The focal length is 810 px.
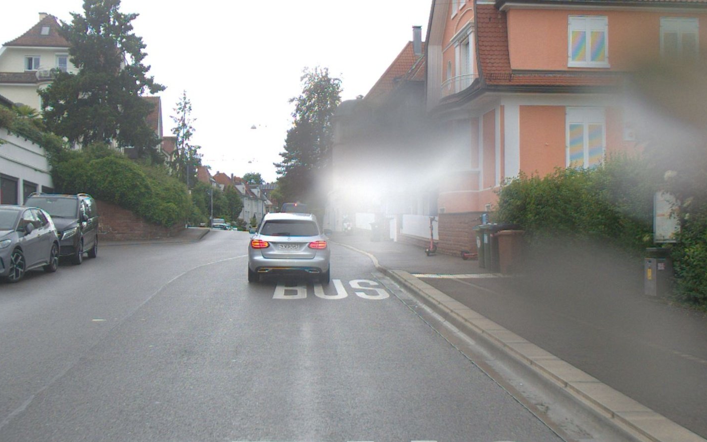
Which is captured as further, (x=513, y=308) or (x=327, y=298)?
(x=327, y=298)

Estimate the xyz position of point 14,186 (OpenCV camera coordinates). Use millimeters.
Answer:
(-13584, -1301, 31823)

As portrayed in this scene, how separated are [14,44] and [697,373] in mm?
64812

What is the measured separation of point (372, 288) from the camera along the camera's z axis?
1632 cm

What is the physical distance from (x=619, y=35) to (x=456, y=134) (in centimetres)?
676

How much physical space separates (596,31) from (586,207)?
594 inches

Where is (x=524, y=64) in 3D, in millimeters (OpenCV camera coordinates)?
(5955, -5188, 28615)

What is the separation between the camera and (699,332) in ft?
30.6

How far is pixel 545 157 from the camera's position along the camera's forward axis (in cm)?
2866

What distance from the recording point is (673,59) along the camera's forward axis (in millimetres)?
29295

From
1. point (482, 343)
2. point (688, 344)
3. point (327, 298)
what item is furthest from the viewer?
point (327, 298)

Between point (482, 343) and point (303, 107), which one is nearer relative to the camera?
point (482, 343)

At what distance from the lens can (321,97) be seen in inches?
2760

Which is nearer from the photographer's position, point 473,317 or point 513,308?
point 473,317

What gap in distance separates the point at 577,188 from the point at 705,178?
522 cm

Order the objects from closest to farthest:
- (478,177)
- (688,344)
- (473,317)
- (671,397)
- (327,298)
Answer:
(671,397) → (688,344) → (473,317) → (327,298) → (478,177)

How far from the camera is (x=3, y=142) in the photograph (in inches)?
1021

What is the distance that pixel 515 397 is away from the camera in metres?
7.11

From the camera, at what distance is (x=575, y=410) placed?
21.2 ft

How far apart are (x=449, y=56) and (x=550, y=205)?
19.6 m

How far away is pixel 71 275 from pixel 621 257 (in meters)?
11.7

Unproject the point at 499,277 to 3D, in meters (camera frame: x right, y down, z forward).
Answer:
(2.99, 1.11, 16.89)

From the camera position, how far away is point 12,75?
6330 cm
